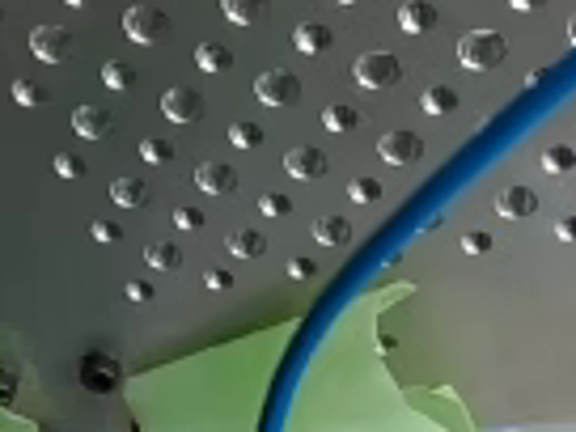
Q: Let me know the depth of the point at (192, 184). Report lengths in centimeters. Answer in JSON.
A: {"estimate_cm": 27.6}
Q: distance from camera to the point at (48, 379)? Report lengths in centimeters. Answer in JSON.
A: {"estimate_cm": 33.0}
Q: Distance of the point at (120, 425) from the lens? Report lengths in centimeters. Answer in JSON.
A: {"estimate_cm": 33.9}
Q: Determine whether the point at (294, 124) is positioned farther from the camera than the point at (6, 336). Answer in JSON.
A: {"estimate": false}
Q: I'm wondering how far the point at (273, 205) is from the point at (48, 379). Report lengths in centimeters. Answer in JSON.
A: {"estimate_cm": 8.9}
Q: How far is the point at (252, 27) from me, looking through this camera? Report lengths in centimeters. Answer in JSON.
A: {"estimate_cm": 24.6}
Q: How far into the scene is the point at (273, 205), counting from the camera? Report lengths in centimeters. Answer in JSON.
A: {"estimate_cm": 28.2}
